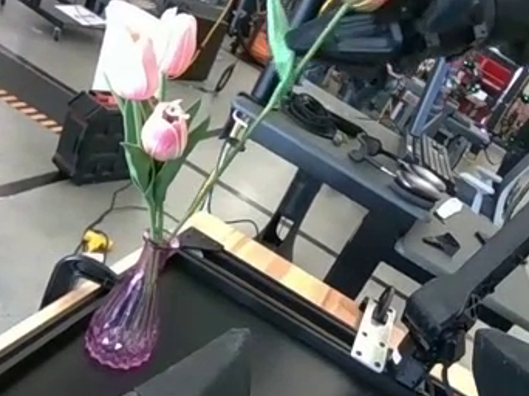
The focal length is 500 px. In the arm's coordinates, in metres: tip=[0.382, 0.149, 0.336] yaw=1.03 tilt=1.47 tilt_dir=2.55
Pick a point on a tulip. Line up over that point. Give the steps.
Tulip: at (166, 127)
Spot straight below the gripper: below the image
Gap right in the image ≈ -0.102 m
Gap up in the image ≈ 0.258 m
Image right, in the arm's axes = (cos(yaw), sin(yaw)) = (cos(1.03), sin(1.03)) = (0.515, 0.857)
Image up, in the arm's axes = (-sin(yaw), cos(yaw)) = (-0.857, 0.515)
Move = gap right * image right + gap up * image up = -0.102 * (0.515, 0.857) + 0.258 * (-0.857, 0.515) = (-0.274, 0.045) m
Target = tip + move = (0.382, 0.149) + (-0.274, 0.045) = (0.108, 0.194) m
Distance to move = sqrt((-0.274)^2 + 0.045^2) = 0.278 m
Already lined up (within 0.02 m)? 0.278 >= 0.02, so no
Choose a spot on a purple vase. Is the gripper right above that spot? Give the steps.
Purple vase: at (124, 325)
Spot straight below the gripper: below the image
Gap right in the image ≈ -0.089 m
Gap up in the image ≈ 0.320 m
Image right, in the arm's axes = (cos(yaw), sin(yaw)) = (cos(1.03), sin(1.03)) = (0.515, 0.857)
Image up, in the arm's axes = (-sin(yaw), cos(yaw)) = (-0.857, 0.515)
Move = gap right * image right + gap up * image up = -0.089 * (0.515, 0.857) + 0.320 * (-0.857, 0.515) = (-0.320, 0.089) m
Target = tip + move = (0.382, 0.149) + (-0.320, 0.089) = (0.062, 0.238) m
Distance to move = sqrt((-0.320)^2 + 0.089^2) = 0.332 m
Lined up (within 0.02 m)? 0.332 >= 0.02, so no
